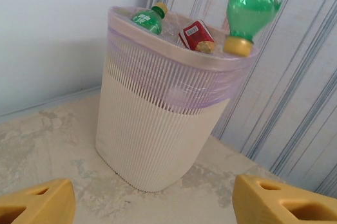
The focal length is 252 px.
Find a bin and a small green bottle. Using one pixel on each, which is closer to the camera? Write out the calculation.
Bin: pixel (152, 130), depth ≈ 41.4 cm
Small green bottle: pixel (148, 18), depth ≈ 47.1 cm
Compare the depths: 41.4 < 47.1
Answer: bin
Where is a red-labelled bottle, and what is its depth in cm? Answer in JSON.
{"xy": [196, 35], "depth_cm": 51.3}
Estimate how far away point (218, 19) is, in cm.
72.2
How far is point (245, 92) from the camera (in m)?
0.724
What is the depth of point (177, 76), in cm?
35.8
